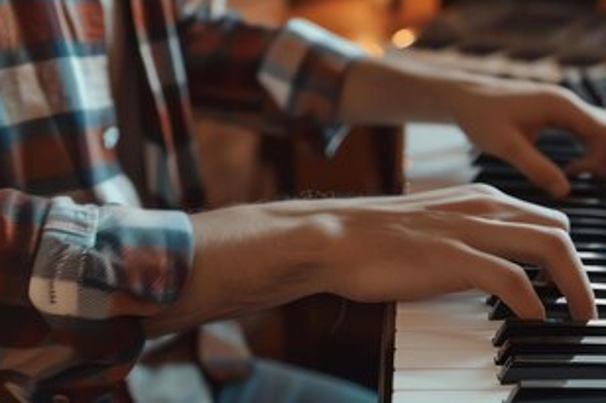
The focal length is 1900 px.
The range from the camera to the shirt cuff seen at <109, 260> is 0.819 metres.
